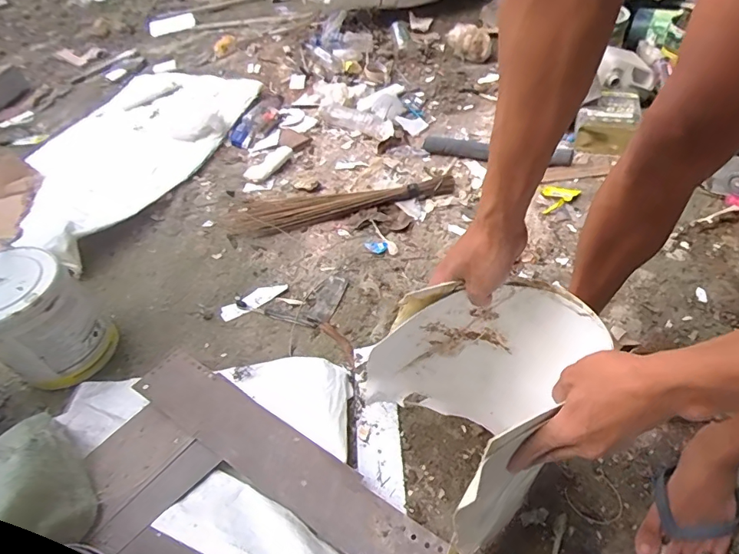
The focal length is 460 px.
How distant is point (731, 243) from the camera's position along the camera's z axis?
95.2cm

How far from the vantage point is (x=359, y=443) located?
78.9 centimetres

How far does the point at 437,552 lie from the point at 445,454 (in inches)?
6.08

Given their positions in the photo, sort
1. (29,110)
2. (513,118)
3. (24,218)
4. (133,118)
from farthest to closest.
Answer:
(29,110), (133,118), (24,218), (513,118)

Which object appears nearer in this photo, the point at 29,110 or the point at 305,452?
the point at 305,452

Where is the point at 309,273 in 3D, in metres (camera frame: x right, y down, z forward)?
(-0.129, -0.007, 1.068)

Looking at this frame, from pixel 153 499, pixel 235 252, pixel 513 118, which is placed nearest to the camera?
pixel 513 118

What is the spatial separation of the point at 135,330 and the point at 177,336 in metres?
0.097

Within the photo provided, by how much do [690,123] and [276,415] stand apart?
0.728m

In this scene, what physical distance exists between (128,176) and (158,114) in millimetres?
323

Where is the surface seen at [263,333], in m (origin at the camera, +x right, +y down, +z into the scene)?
(-0.212, 0.117, 0.987)

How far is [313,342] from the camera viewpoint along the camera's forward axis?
36.84 inches

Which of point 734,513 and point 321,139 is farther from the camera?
point 321,139

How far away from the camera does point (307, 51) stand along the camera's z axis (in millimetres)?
1771

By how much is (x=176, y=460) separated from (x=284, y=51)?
1.533 m

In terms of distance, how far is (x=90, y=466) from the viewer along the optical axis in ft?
2.707

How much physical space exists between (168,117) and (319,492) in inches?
52.73

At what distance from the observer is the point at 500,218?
16.92 inches

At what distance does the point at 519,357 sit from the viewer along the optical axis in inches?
23.90

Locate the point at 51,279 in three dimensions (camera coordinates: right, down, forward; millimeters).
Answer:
(-529, 5, 858)

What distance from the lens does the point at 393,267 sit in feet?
3.393

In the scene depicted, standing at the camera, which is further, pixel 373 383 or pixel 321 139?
pixel 321 139

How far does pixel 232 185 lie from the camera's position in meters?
1.361
